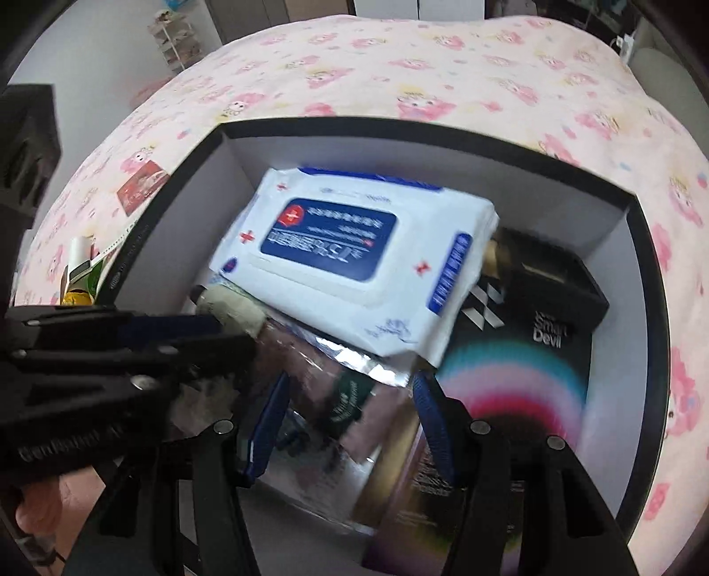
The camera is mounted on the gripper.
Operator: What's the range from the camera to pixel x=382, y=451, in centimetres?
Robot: Pixel x=382, y=451 has a depth from the camera of 12.0 cm.
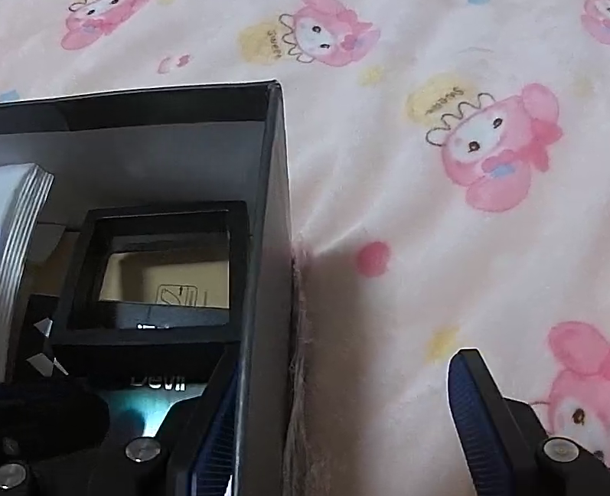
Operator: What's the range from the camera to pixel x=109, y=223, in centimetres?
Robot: Pixel x=109, y=223 has a depth from the camera of 17.6 cm.
